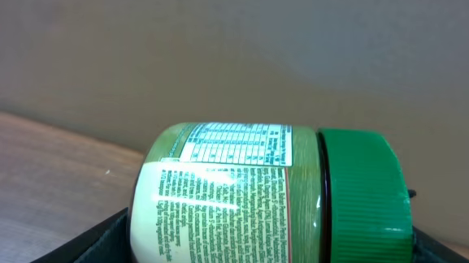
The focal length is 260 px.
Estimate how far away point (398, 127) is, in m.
0.217
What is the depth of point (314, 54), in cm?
19.5
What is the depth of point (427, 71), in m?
0.187
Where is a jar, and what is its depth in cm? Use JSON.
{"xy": [264, 197], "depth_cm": 7.1}
